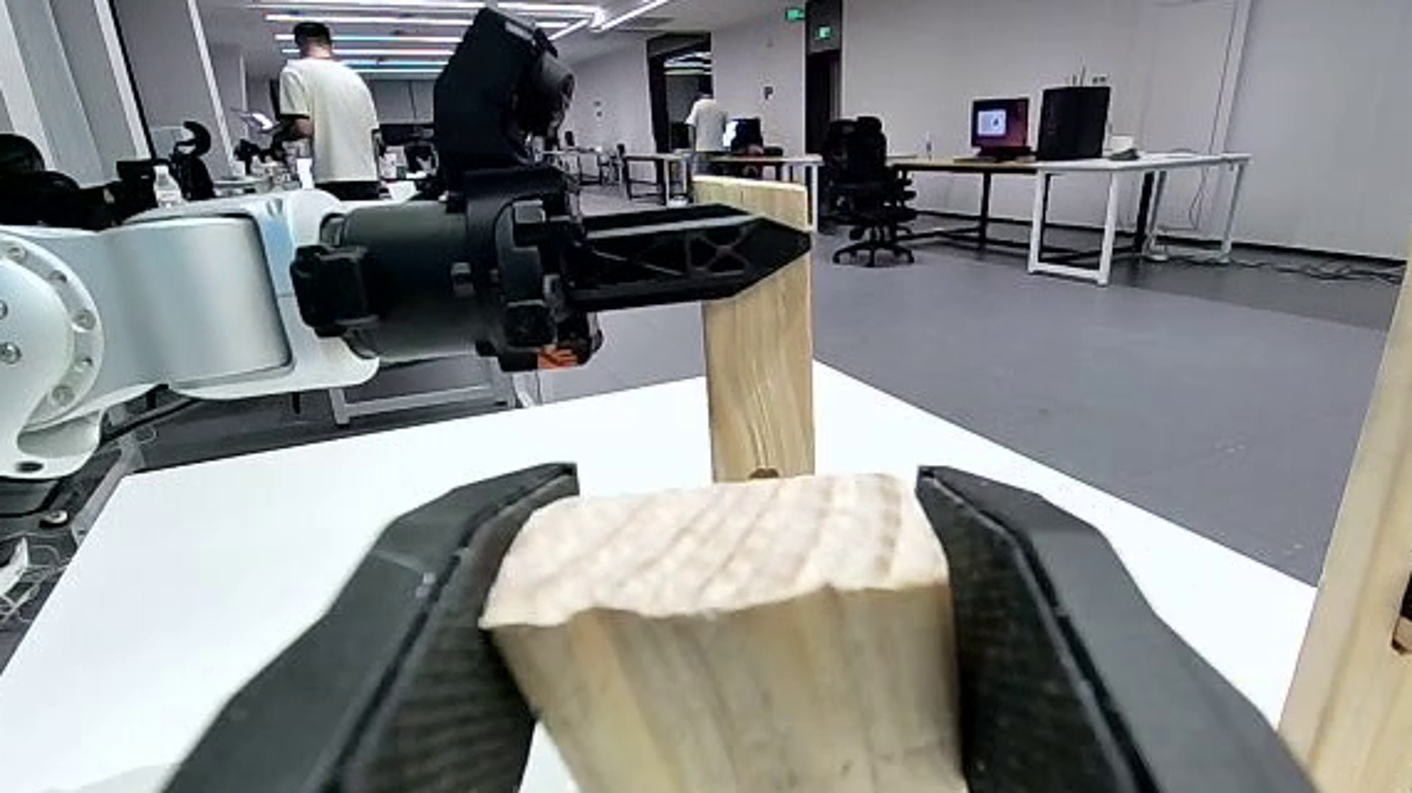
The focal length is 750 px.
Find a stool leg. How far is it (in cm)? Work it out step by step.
Position in the image: (756, 687)
Opposite edges: (564, 765), (953, 721)
Size in the image = sqrt((953 - 564)^2 + (765 - 721)^2) = 391 px
Physical size: about 4.2 cm
Depth = focal length * physical size / size in the image = 750 * 4.2 / 391 = 8.1 cm
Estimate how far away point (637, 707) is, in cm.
7.6
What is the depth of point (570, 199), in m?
0.24
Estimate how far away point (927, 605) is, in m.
0.07
